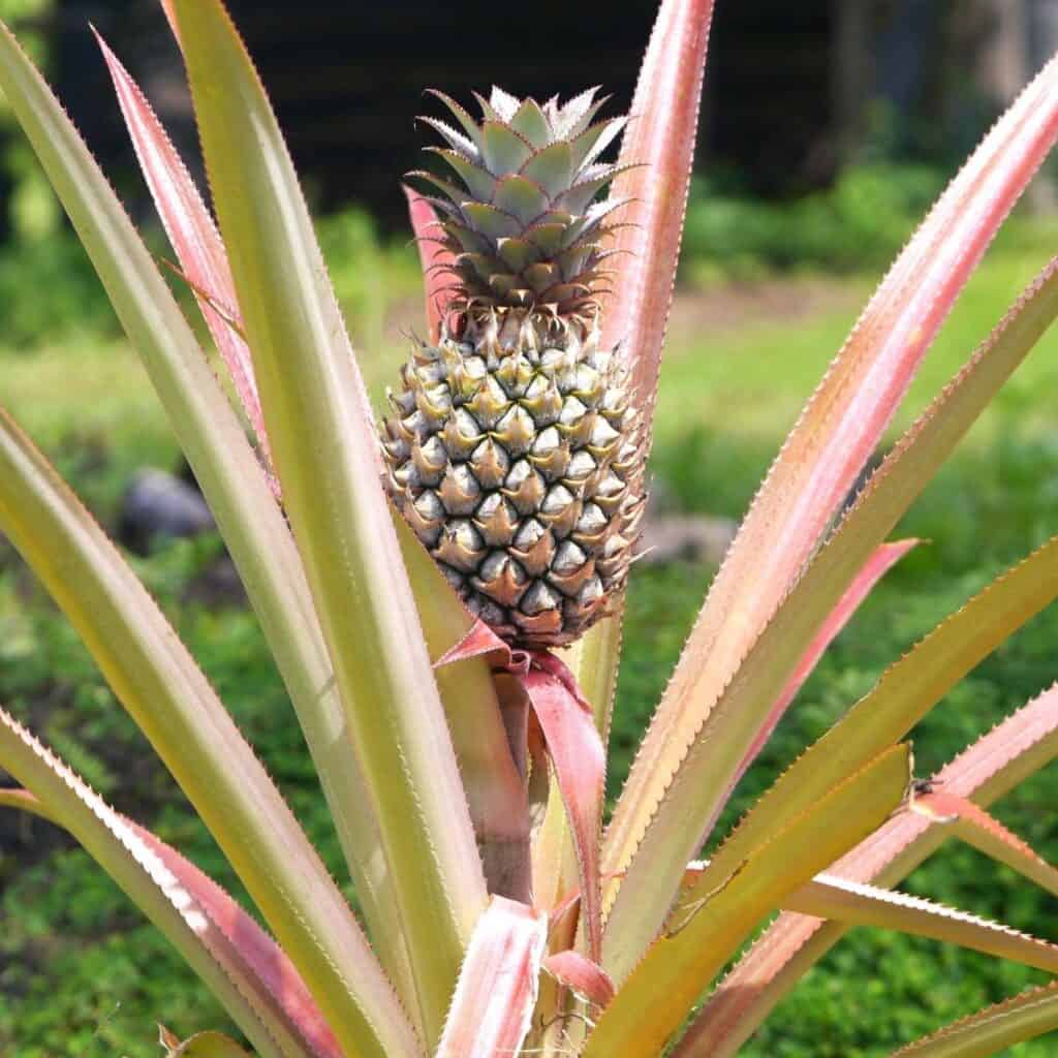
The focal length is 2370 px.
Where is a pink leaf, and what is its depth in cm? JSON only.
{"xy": [190, 236], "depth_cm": 107.3}
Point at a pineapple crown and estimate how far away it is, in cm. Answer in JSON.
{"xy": [527, 203], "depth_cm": 102.0}
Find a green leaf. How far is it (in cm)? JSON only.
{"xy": [740, 911], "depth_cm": 89.2}
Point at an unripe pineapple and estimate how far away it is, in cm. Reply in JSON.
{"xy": [523, 381], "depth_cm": 101.4}
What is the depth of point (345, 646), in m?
0.91
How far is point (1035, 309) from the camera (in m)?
0.91
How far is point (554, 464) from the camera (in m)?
1.02
